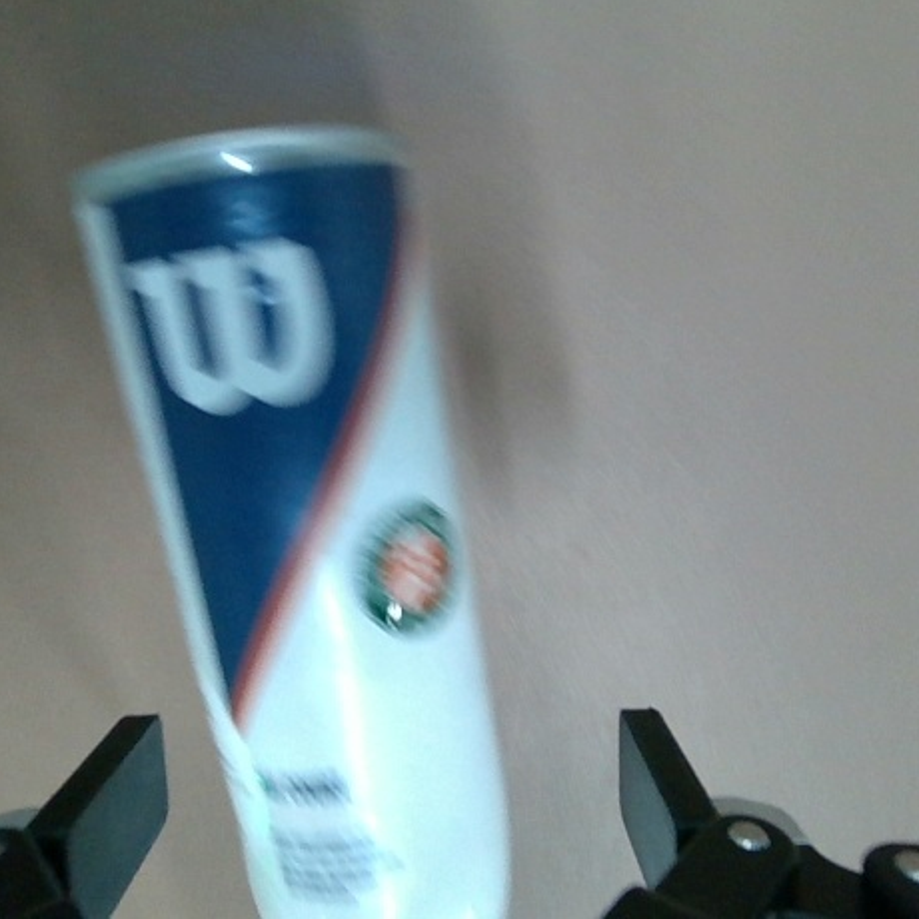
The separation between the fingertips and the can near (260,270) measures 9.7 cm.
